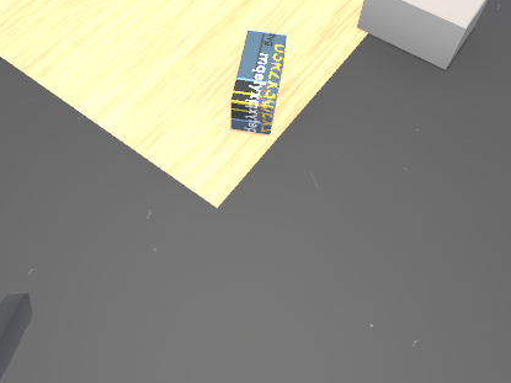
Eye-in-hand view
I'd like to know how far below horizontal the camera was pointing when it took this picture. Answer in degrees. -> 62
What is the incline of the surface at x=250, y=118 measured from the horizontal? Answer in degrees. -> 90
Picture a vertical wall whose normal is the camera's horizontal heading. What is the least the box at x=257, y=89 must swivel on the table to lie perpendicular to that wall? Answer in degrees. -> 6
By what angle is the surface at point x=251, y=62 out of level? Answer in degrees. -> 0
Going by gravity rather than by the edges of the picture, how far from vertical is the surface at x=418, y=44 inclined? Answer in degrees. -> 0
